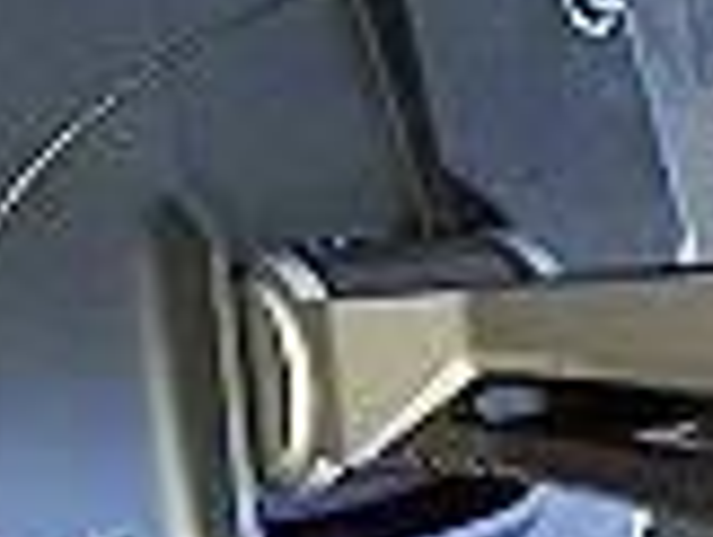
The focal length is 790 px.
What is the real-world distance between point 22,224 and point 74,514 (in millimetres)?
150

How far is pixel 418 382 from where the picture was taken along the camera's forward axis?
1.046ft

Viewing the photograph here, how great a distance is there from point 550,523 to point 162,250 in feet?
0.995

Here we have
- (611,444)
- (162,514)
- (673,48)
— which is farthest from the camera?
(673,48)

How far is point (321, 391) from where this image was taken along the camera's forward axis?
36.0cm

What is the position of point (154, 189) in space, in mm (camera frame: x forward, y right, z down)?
(432, -114, -45)

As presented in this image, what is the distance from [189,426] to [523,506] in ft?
0.695

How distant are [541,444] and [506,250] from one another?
0.169m

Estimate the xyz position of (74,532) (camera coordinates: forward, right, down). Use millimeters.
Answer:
(374, -138, 130)

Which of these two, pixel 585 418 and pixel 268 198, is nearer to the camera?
pixel 585 418

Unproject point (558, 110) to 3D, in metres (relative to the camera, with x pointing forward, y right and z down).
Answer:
(0.621, 0.150, -0.120)

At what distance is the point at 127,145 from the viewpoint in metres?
0.430

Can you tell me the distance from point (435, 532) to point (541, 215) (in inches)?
9.46

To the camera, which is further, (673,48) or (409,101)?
(673,48)

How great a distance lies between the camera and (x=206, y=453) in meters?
0.409

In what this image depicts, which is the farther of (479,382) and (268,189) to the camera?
(268,189)

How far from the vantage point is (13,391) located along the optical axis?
0.371 m

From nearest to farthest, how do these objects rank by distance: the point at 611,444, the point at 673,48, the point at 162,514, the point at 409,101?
the point at 611,444 < the point at 162,514 < the point at 409,101 < the point at 673,48

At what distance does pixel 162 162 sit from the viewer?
438mm

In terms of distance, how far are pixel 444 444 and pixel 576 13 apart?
17.23 inches

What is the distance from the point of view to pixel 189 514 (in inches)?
15.84

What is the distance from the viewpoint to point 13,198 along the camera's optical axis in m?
0.383

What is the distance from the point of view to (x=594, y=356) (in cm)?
25.7
